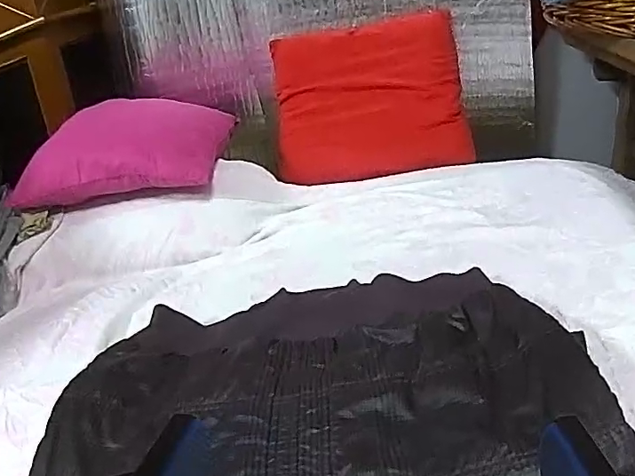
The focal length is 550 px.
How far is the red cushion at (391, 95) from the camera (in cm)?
122.3
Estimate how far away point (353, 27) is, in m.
1.201
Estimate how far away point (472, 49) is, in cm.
122.0
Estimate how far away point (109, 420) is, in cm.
46.4
